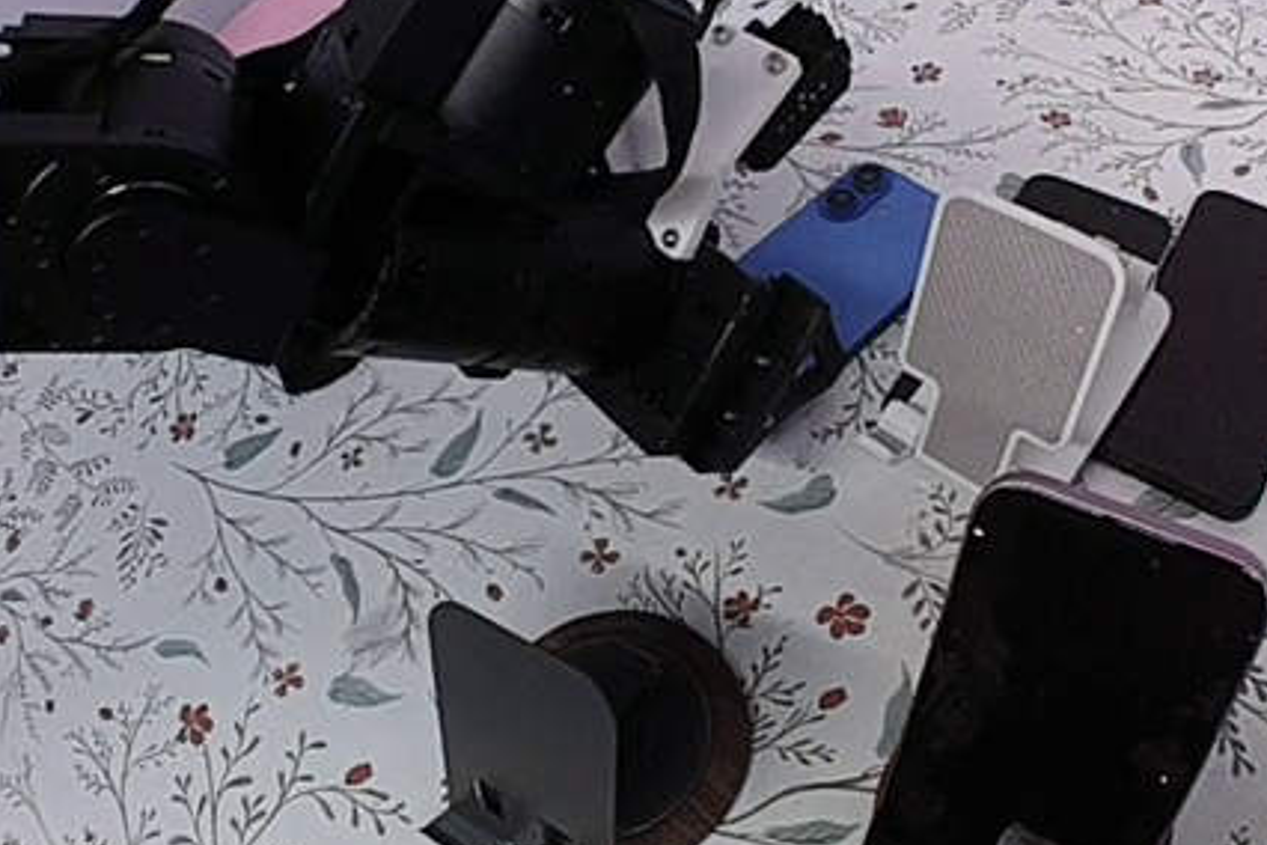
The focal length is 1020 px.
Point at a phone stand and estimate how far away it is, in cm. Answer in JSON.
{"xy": [599, 736], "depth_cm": 25.1}
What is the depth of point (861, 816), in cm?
28.4
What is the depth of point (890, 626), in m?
0.318
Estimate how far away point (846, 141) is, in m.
0.458
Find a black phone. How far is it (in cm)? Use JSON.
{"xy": [1247, 278], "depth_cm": 33.2}
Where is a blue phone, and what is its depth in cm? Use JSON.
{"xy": [852, 245], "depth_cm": 41.0}
